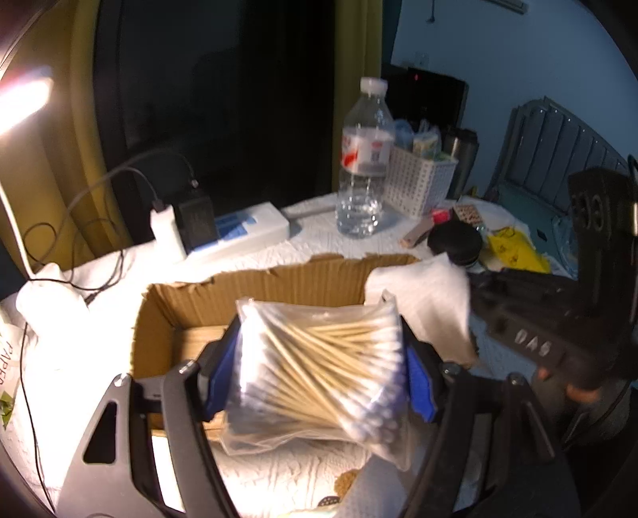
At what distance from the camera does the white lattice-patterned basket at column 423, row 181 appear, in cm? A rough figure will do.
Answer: About 36 cm.
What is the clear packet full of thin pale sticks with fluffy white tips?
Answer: It is a bag of cotton swabs.
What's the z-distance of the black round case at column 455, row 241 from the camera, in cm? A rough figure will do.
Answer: About 31 cm.
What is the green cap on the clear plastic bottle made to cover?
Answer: The bottle's cap is white, not green.
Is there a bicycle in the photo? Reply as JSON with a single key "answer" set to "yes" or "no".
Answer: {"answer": "no"}
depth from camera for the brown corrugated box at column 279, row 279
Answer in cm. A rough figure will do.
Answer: About 21 cm.
